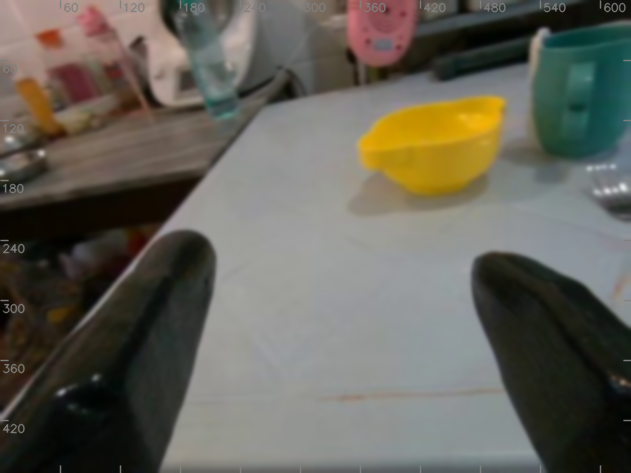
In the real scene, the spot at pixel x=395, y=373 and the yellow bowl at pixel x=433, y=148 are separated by 6.7 inches, point to point.
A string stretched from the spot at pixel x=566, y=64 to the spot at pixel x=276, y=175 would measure 11.7 inches.
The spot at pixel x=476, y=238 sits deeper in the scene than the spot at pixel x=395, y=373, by 3.2 inches.
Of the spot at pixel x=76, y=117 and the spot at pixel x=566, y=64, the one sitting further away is the spot at pixel x=76, y=117.
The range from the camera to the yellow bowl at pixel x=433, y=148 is 11.4 inches.
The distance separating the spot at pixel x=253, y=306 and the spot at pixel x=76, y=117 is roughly 38.0 inches.
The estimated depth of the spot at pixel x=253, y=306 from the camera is 10.4 inches.
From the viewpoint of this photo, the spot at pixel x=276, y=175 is 18.4 inches away.
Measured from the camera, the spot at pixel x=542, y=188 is 12.2 inches away.
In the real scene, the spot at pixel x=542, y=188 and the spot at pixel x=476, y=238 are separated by 3.3 inches, point to point.
